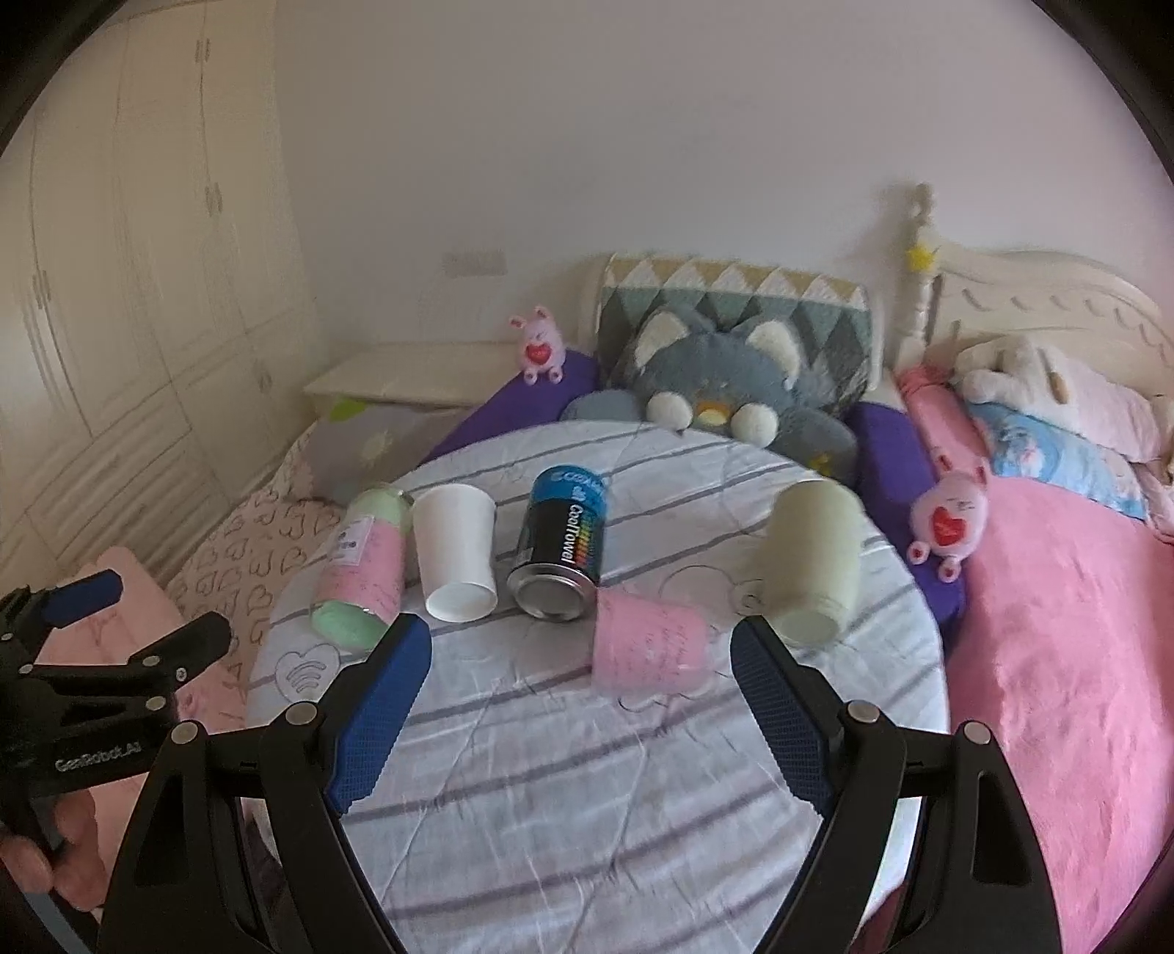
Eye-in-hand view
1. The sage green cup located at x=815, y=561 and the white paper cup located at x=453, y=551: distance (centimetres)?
24.2 centimetres
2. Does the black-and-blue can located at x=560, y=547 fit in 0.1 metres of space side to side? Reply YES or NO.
YES
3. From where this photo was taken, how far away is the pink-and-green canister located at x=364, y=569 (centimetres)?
29.0 centimetres
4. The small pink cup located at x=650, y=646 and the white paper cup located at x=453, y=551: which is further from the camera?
The white paper cup
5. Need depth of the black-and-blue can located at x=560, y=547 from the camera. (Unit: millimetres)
296 millimetres
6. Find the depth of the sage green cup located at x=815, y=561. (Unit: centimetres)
26.0 centimetres
